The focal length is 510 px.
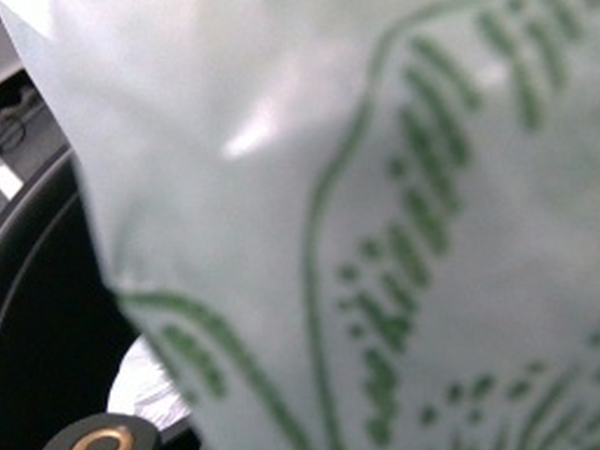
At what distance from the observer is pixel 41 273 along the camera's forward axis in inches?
7.57

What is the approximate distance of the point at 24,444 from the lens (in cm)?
15.4

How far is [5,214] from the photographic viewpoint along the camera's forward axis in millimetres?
193

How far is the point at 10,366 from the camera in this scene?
17.0 centimetres

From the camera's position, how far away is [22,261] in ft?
0.621

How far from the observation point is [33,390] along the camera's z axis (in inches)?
6.77

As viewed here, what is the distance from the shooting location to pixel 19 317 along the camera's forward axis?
181mm

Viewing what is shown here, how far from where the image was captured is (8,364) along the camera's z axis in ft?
0.556
